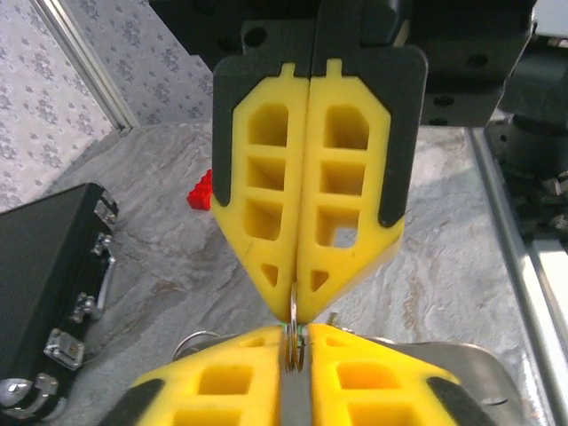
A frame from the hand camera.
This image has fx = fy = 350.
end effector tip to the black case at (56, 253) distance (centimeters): 38.8
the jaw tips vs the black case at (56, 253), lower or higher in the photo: lower
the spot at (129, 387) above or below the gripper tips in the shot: below
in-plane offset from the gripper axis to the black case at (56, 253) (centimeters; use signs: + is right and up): [-26.1, -13.3]
